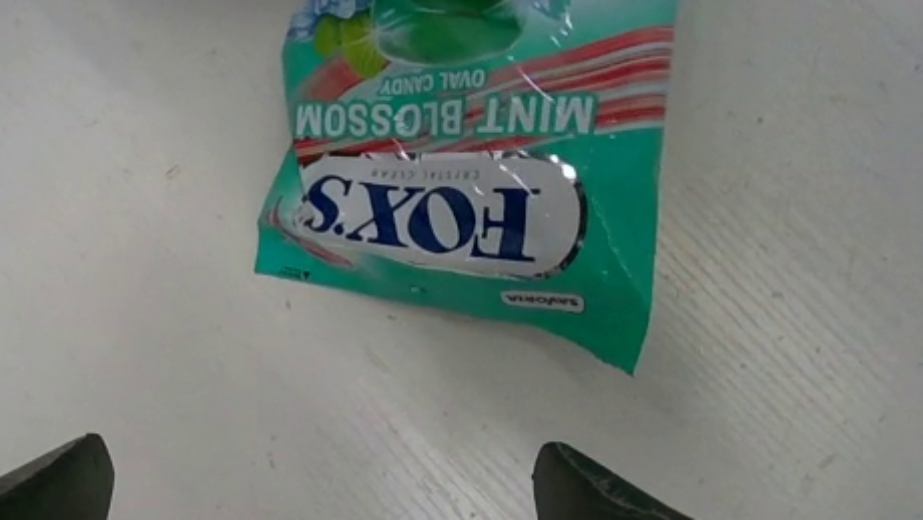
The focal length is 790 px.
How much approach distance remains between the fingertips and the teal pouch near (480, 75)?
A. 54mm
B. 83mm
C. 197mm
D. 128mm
D.
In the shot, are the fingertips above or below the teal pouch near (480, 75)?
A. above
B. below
B.
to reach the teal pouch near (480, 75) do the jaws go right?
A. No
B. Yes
B.
